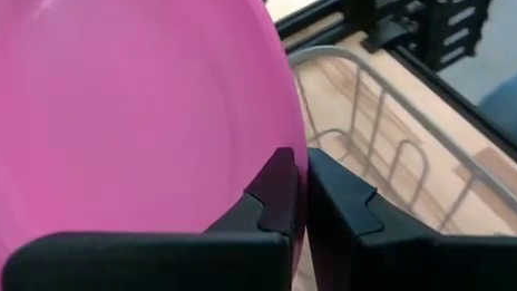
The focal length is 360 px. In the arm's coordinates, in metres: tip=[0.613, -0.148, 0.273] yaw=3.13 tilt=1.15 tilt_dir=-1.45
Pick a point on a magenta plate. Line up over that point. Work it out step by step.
Magenta plate: pixel (106, 88)
Where the gripper would land: (298, 165)
Error right in the image ≈ -0.079 m
Error up in the image ≈ 0.048 m
Image right, in the arm's axes = (cos(yaw), sin(yaw)) = (cos(3.13), sin(3.13)) = (-1.000, 0.012)
Image up, in the arm's axes = (-sin(yaw), cos(yaw)) = (-0.012, -1.000)
Move = error right × image right + error up × image up = -0.079 × (-1.000, 0.012) + 0.048 × (-0.012, -1.000) = (0.078, -0.049) m
New position = tip + move = (0.613, -0.148) + (0.078, -0.049) = (0.691, -0.197) m
Distance to move = √(0.078² + (-0.049)²) = 0.092 m
Lined up before moving (within 0.02 m)? 0.092 ≥ 0.02, so no
